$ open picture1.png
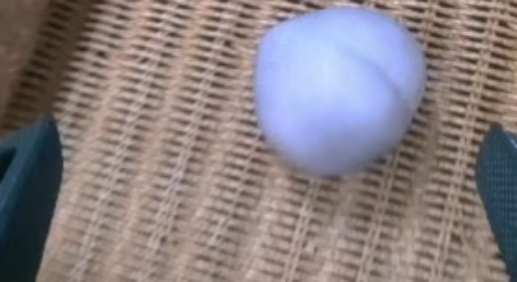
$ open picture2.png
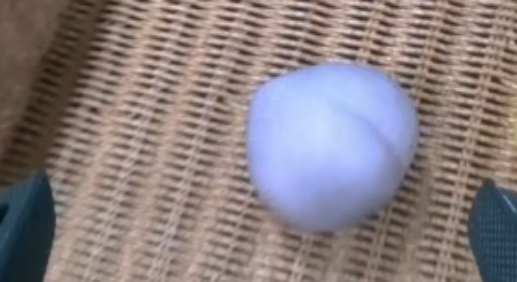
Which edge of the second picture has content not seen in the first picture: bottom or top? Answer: top
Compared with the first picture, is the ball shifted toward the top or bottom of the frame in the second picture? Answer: bottom
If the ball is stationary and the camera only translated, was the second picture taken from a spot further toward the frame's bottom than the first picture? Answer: no
